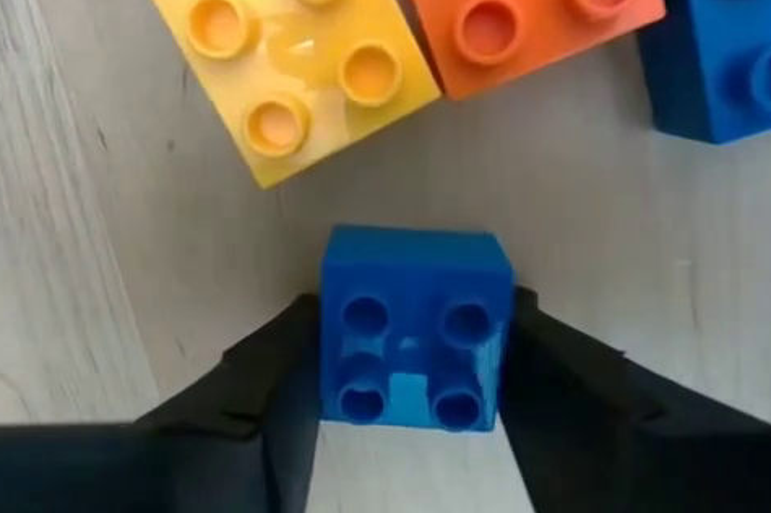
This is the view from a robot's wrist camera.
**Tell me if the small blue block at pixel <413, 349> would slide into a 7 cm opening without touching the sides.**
yep

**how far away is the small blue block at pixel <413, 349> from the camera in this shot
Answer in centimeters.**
From the lens, the small blue block at pixel <413, 349> is about 8.7 cm away.

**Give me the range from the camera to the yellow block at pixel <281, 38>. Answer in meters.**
In this image, the depth of the yellow block at pixel <281, 38> is roughly 0.068 m.

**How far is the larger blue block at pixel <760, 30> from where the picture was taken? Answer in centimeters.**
Relative to the camera, the larger blue block at pixel <760, 30> sits at a depth of 6.6 cm.

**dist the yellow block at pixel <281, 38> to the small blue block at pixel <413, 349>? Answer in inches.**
Taking depth into account, the yellow block at pixel <281, 38> and the small blue block at pixel <413, 349> are 2.1 in apart.

